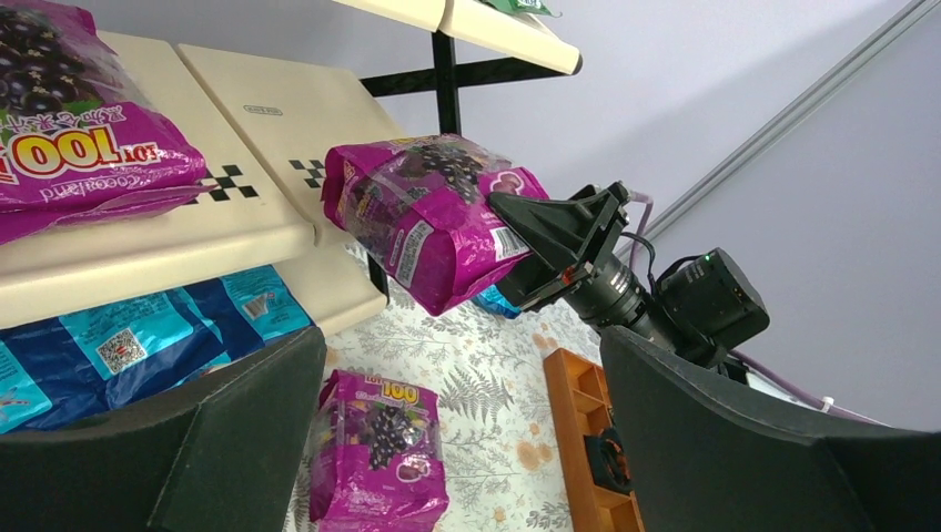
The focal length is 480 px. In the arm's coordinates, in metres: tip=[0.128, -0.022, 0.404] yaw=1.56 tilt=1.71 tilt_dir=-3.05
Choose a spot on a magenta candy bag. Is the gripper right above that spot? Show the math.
Magenta candy bag: pixel (99, 161)
Spot straight below the gripper: (270, 515)
Offset right in the image ≈ -0.151 m
Offset up in the image ≈ 0.119 m
Image right, in the arm's axes = (cos(yaw), sin(yaw)) = (cos(1.56), sin(1.56)) = (0.011, 1.000)
Image up, in the arm's axes = (-sin(yaw), cos(yaw)) = (-1.000, 0.011)
Move = offset right × image right + offset up × image up = -0.151 × (0.011, 1.000) + 0.119 × (-1.000, 0.011) = (-0.121, -0.150) m
Goal = tip + move = (0.128, -0.022) + (-0.121, -0.150) = (0.007, -0.172) m
Length of the move = √((-0.121)² + (-0.150)²) = 0.193 m
Lined up (within 0.02 m)? 0.193 ≥ 0.02, so no
